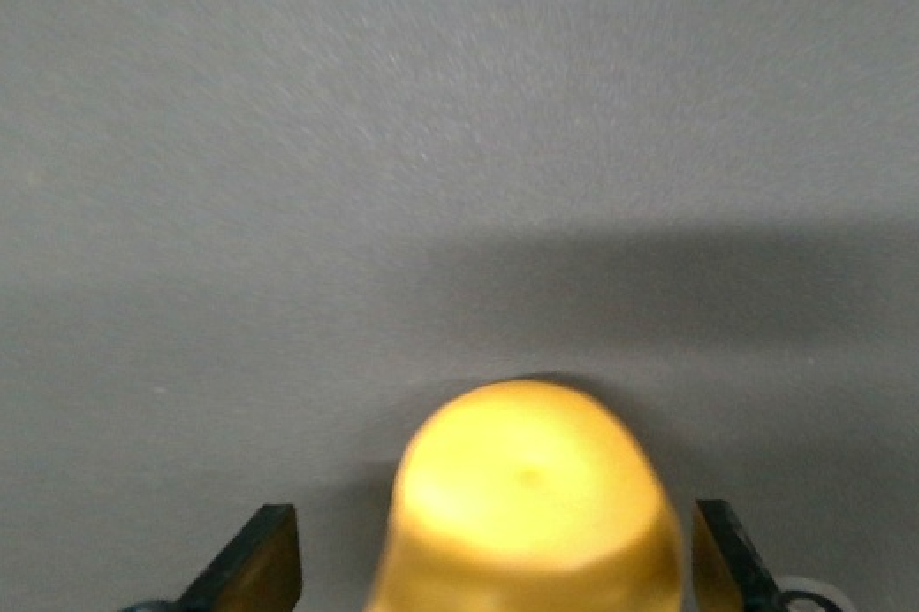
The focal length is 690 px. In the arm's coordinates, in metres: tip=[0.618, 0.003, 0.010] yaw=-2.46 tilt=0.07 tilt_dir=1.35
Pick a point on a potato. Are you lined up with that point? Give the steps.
Potato: pixel (527, 538)
Going straight down, the gripper lands at: (498, 548)
Error right in the picture ≈ 0.008 m
Error up in the picture ≈ 0.015 m
Picture right, in the arm's axes = (cos(yaw), sin(yaw)) = (cos(-2.46), sin(-2.46)) = (-0.777, -0.630)
Picture up, in the arm's axes = (-sin(yaw), cos(yaw)) = (0.630, -0.777)
Move = error right * picture right + error up * picture up = 0.008 * (-0.777, -0.630) + 0.015 * (0.630, -0.777) = (0.003, -0.017) m
Goal = tip + move = (0.618, 0.003) + (0.003, -0.017) = (0.621, -0.014) m
Distance to move = sqrt(0.003^2 + (-0.017)^2) = 0.017 m
Lined up (within 0.02 m)? 0.017 < 0.02, so yes
